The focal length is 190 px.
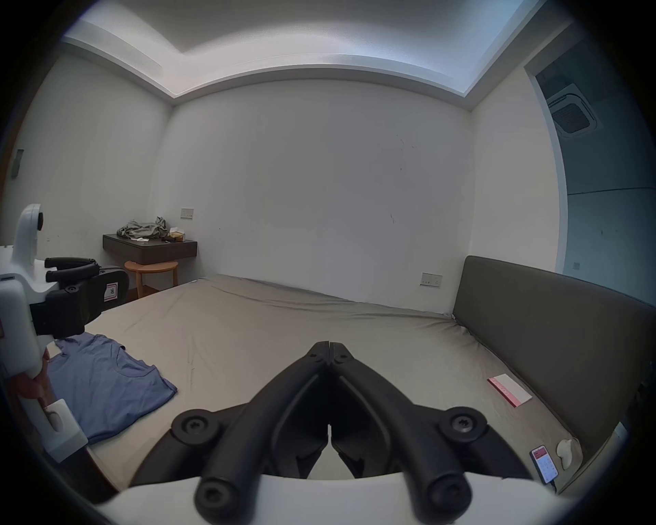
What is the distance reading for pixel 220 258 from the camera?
1.522m

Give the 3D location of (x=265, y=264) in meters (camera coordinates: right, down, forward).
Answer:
(-0.482, 0.008, 1.478)

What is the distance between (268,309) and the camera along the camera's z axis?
105.1cm

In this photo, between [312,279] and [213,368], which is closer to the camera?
[213,368]

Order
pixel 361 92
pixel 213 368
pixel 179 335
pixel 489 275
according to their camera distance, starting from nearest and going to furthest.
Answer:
pixel 213 368, pixel 179 335, pixel 489 275, pixel 361 92

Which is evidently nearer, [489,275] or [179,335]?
[179,335]

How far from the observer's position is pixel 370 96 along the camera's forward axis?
3.976ft

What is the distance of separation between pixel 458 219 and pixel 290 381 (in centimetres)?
162.9

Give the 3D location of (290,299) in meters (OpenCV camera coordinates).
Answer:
(-0.240, 0.239, 1.247)

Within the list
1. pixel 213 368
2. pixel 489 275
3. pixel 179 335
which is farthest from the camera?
pixel 489 275

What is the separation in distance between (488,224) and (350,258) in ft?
3.480

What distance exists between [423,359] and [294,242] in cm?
113.2

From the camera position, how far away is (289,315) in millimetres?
1024

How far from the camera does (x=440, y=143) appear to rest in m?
1.205

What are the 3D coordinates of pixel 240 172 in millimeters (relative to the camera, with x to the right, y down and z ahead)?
(-722, -756, 1406)

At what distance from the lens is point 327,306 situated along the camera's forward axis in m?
1.238

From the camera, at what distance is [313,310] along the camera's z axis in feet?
3.750

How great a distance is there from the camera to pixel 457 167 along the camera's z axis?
3.986ft

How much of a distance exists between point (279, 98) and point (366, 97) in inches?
29.78

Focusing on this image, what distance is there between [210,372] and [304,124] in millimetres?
1680

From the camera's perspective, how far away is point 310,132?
1.311 m

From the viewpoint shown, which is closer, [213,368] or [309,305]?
[213,368]

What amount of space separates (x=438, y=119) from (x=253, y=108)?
1.621m
